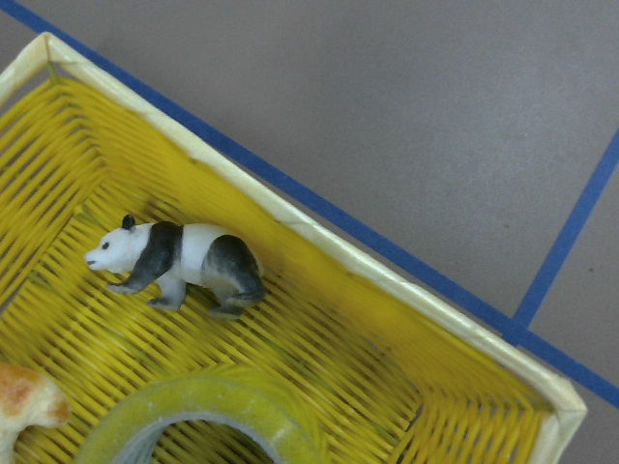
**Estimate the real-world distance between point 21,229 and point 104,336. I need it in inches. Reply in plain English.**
It's about 2.8 inches.

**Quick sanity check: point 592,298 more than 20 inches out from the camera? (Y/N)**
N

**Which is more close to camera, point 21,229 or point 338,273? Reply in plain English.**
Point 338,273 is in front.

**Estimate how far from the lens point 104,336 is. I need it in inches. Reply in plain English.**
That's 9.4 inches.

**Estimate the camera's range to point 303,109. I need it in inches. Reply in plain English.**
Roughly 10.8 inches from the viewpoint.

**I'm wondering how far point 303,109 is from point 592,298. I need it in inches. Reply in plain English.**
They're about 8.0 inches apart.

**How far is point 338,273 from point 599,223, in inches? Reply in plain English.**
Roughly 6.9 inches in a straight line.

